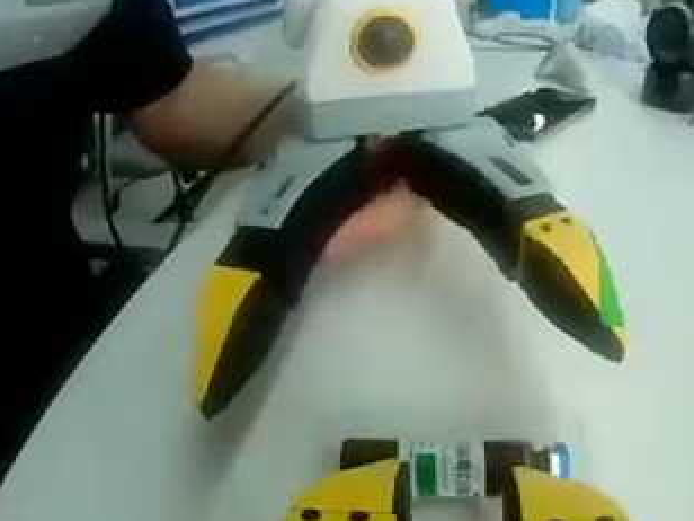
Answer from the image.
The point at (x=323, y=217) or the point at (x=530, y=228), which one's closer?
(1) the point at (x=323, y=217) (2) the point at (x=530, y=228)
Answer:
2
The point at (x=465, y=240) or the point at (x=505, y=463), which one's closer?
(1) the point at (x=505, y=463) (2) the point at (x=465, y=240)
Answer:
1
The point at (x=192, y=48) or the point at (x=672, y=210), which one's closer?
(1) the point at (x=192, y=48) (2) the point at (x=672, y=210)
Answer:
2
the depth at the point at (x=510, y=235)?
(1) 0.06 metres (2) 0.15 metres (3) 0.10 metres (4) 0.22 metres
Answer:
2
What distance is there between the point at (x=530, y=228) and the point at (x=465, y=240)?
(1) 0.09 metres (2) 0.18 metres (3) 0.26 metres (4) 0.12 metres
Answer:
4
